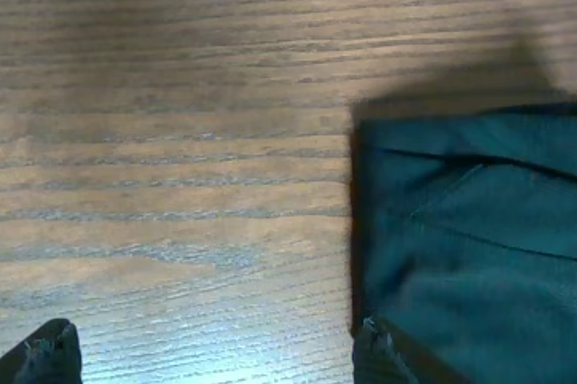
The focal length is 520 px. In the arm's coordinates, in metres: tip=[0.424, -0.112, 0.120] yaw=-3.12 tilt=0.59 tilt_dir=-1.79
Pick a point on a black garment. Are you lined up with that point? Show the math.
Black garment: pixel (514, 211)
Spot straight below the gripper: (168, 273)
Gap right in the image ≈ 0.161 m
Gap up in the image ≈ 0.029 m
Image right, in the arm's axes = (cos(yaw), sin(yaw)) = (cos(-3.12), sin(-3.12)) = (-1.000, -0.022)
Image up, in the arm's axes = (-sin(yaw), cos(yaw)) = (0.022, -1.000)
Move = gap right · image right + gap up · image up = 0.161 · (-1.000, -0.022) + 0.029 · (0.022, -1.000) = (-0.160, -0.033) m
New position = tip + move = (0.424, -0.112) + (-0.160, -0.033) = (0.264, -0.145) m
Length of the move = √((-0.160)² + (-0.033)²) = 0.163 m
Lined up (within 0.02 m)? 0.163 ≥ 0.02, so no
